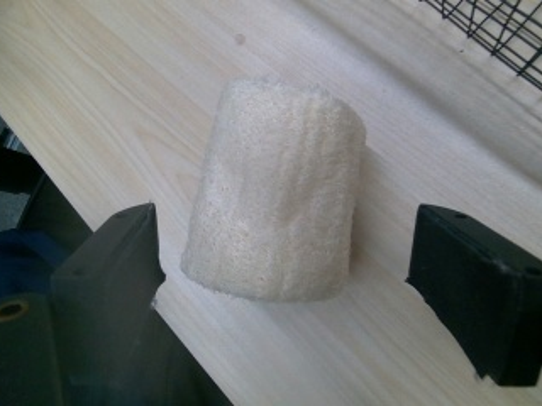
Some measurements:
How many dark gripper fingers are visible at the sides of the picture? Two gripper fingers are visible.
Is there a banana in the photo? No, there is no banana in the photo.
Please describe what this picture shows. A pale, rough-textured loofah lies on a light wood-grain surface between two dark gripper fingers, with part of a black wire mesh object at the upper right.
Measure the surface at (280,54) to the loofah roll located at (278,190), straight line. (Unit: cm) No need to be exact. 10
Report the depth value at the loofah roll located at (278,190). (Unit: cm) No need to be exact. 13
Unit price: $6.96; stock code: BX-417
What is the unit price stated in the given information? $6.96
